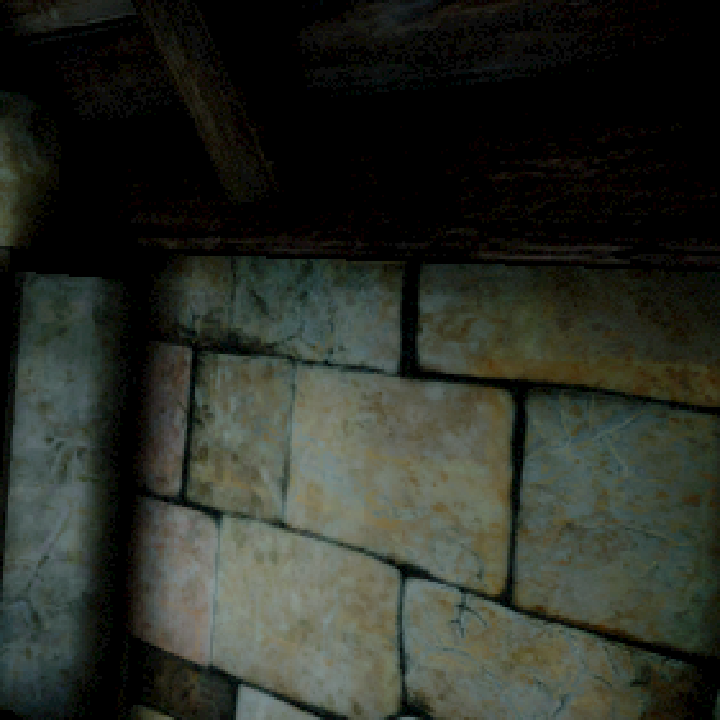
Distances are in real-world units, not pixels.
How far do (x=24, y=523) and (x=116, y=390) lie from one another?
441 millimetres

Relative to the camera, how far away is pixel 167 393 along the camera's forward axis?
236cm

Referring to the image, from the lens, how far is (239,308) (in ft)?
7.27

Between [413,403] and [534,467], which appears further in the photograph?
[413,403]

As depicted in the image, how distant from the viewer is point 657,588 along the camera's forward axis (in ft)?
5.44

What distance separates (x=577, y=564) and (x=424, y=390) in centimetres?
50

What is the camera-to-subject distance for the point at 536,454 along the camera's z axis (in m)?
1.78

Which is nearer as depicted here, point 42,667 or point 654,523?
point 654,523

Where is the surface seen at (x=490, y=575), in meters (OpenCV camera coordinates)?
(0.29, 0.47, 1.84)

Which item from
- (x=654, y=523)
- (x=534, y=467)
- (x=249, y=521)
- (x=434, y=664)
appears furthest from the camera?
(x=249, y=521)

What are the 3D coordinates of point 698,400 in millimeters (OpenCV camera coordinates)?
(653, 74, 1606)

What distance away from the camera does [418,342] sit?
193 cm

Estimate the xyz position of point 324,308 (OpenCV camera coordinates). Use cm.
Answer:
(-9, -13, 207)

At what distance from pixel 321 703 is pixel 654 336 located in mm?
1207

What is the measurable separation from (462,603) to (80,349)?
4.05ft

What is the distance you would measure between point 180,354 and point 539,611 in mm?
1180

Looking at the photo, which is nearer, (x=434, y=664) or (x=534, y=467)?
(x=534, y=467)

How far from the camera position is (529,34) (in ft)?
5.21

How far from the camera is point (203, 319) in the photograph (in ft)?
7.50

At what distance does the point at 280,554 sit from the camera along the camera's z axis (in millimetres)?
2153

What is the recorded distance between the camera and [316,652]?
6.88ft

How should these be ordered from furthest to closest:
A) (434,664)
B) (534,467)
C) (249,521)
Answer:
(249,521)
(434,664)
(534,467)

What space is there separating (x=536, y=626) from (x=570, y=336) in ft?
2.03
